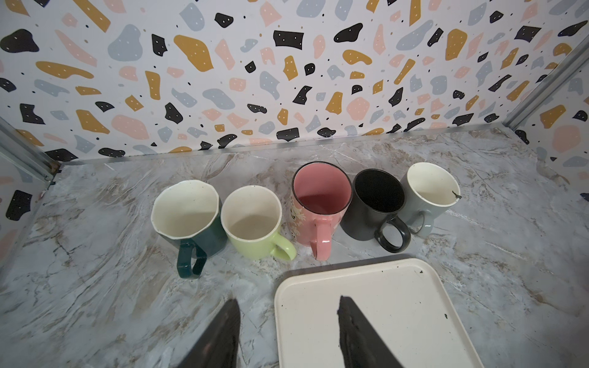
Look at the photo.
### In the photo, is the pink mug right or left of the handle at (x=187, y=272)?
right

### What vertical direction in the picture is the pink mug from the handle, up or down?
up

### With a forward move of 31 cm, do the fingertips end up short of where they'd be level with the pink mug? (yes/no)
no

### Would the gripper fingertips overshoot the handle given a forward move of 8 cm? (yes/no)
no

